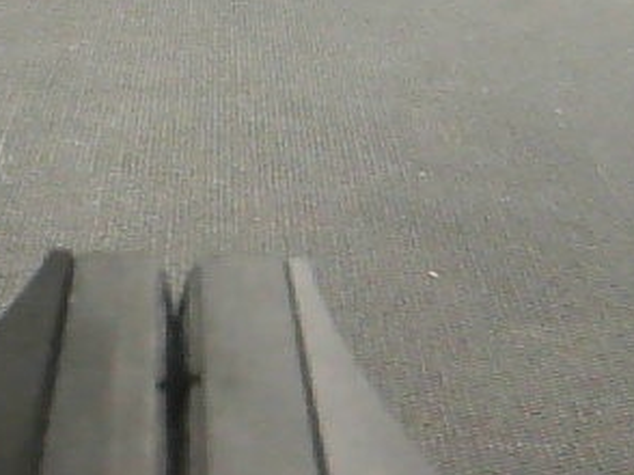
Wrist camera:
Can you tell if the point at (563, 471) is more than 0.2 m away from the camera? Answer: yep
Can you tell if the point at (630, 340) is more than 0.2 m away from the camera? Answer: yep
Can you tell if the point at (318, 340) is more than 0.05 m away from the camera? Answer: yep
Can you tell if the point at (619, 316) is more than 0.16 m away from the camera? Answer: yep
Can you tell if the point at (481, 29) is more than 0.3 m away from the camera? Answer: yep
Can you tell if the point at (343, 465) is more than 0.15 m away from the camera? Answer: nope
